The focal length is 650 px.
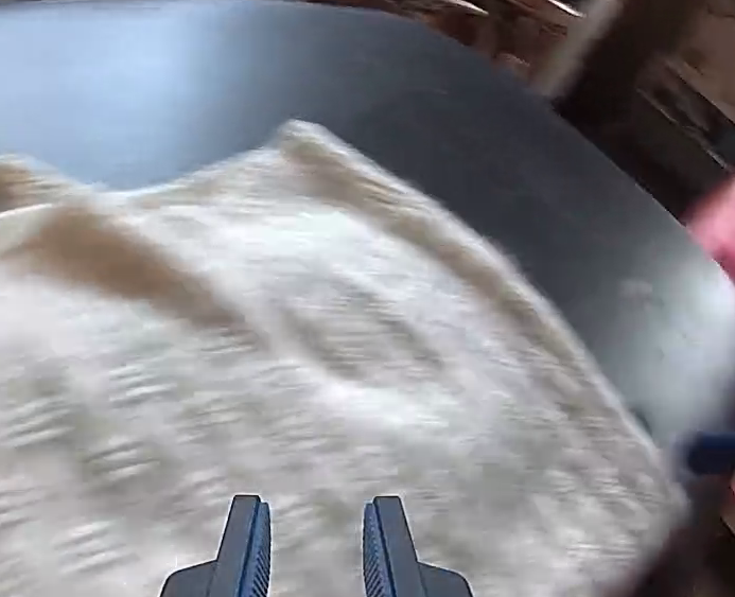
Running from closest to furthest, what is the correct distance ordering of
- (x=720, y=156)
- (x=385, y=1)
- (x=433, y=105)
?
(x=433, y=105) → (x=385, y=1) → (x=720, y=156)

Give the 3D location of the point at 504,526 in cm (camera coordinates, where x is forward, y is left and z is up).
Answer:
(22.4, -5.1, -8.2)

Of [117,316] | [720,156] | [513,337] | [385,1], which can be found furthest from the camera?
[720,156]

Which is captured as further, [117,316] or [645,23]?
[645,23]

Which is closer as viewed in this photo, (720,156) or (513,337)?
(513,337)

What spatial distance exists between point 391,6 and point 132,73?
37.27 inches

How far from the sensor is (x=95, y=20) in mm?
404

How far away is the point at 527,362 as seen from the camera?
0.282m

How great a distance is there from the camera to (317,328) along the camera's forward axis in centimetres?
24.3

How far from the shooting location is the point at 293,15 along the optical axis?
0.548m

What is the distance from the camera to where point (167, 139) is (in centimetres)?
33.9

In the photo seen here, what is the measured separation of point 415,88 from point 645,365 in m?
0.298

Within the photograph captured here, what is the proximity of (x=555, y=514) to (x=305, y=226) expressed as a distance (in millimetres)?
162

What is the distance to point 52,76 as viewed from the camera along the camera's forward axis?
1.098 feet

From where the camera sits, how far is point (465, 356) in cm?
26.8

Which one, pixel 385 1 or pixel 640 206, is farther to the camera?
pixel 385 1

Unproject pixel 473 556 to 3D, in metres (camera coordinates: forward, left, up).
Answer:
(0.210, -0.038, -0.088)

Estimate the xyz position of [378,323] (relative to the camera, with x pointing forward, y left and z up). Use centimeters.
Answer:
(25.7, -0.4, -1.0)

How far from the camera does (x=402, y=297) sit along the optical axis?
0.274 meters

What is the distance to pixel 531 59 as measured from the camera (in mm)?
1951

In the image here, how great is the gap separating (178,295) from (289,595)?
0.112m

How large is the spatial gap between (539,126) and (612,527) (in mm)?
460

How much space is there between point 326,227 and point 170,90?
0.528ft
